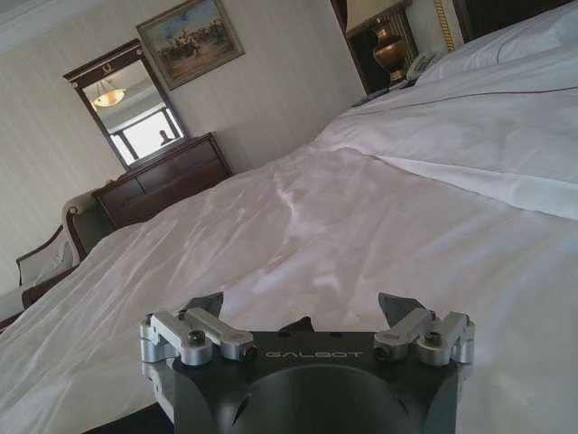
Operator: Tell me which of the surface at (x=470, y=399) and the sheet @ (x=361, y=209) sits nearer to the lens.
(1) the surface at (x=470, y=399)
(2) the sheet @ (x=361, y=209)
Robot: 1
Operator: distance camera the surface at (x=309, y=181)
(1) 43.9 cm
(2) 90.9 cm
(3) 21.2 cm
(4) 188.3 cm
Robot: 2
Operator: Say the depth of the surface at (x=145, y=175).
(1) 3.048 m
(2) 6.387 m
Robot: 1
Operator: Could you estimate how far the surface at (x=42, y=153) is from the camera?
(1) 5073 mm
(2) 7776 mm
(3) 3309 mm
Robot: 3
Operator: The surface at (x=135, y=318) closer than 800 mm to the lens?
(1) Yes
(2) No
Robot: 1
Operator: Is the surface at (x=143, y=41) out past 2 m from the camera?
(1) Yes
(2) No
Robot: 1
